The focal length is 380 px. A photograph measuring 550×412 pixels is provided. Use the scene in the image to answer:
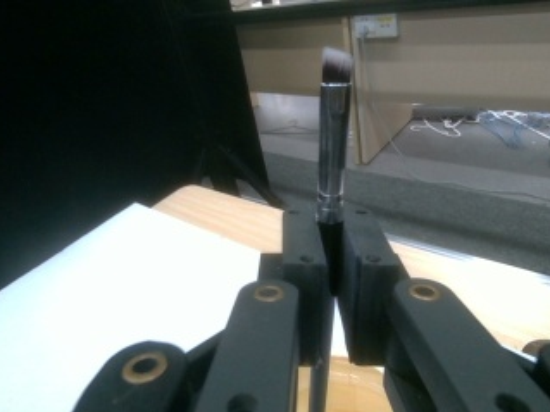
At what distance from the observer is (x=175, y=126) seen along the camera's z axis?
142.3cm

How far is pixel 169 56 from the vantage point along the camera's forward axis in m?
1.35

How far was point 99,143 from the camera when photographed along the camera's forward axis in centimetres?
121.1

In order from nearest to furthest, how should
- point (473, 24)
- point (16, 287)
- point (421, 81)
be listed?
point (16, 287), point (473, 24), point (421, 81)

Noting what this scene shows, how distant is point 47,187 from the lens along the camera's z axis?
3.650 feet

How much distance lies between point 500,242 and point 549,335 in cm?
110.9

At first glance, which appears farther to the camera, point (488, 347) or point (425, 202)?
point (425, 202)

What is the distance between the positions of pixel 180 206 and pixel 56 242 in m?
0.79

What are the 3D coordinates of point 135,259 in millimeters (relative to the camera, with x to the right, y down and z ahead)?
(-169, 65, 461)

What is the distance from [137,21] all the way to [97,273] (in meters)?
1.06

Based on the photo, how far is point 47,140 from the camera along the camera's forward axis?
1.09 m

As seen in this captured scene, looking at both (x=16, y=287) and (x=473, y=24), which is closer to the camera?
(x=16, y=287)

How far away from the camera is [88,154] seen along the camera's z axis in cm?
119.0

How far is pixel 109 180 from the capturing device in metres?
1.26

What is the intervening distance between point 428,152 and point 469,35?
0.62m

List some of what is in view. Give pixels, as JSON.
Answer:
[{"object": "brush", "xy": [335, 130]}]

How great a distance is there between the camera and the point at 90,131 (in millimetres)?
1182

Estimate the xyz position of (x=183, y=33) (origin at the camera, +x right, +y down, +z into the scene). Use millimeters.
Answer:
(-313, -591, 1294)
